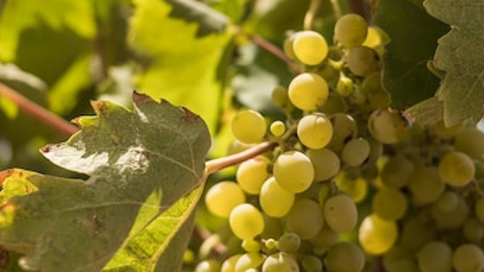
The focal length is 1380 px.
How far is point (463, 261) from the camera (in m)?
0.483
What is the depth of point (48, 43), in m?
0.722
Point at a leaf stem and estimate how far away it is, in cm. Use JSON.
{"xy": [35, 109], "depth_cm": 59.0}
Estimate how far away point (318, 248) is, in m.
0.464
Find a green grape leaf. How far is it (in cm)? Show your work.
Location: (105, 198)
Edges: (18, 251), (197, 117)
Span in pixels = √((197 − 18)² + (251 − 117)²) = 224 px
True span ≈ 6.8 cm
Depth = focal length × true span ÷ span in pixels = 1380 × 6.8 ÷ 224 = 41.9 cm
